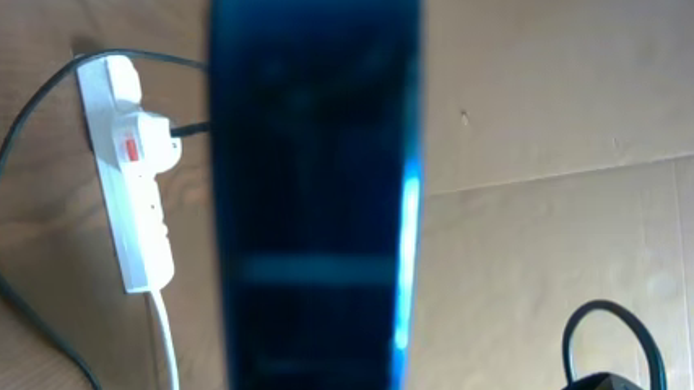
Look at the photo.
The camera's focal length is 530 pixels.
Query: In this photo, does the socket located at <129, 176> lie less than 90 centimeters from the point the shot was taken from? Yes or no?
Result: Yes.
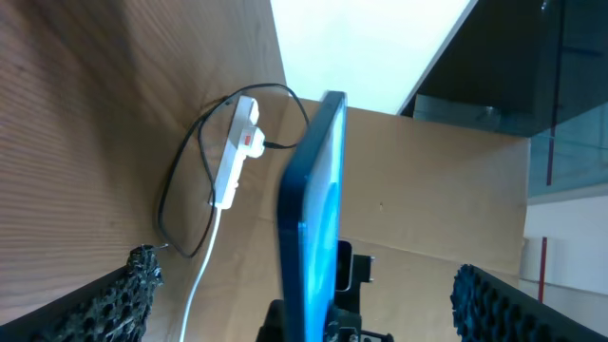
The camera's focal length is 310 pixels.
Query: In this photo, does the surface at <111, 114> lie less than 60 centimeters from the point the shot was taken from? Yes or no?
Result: Yes.
